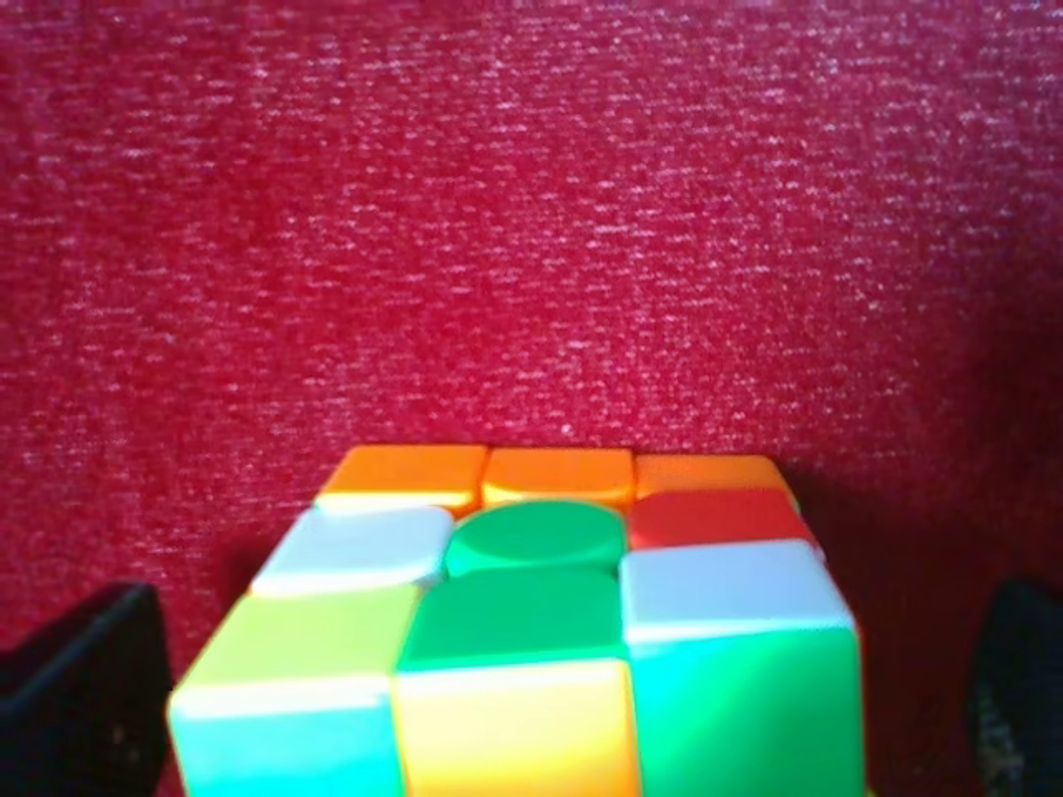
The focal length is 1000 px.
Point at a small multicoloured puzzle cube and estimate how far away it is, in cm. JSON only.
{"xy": [477, 621], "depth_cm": 8.5}
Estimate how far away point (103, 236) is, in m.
0.125
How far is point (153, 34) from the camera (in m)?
0.119
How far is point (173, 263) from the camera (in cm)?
12.6
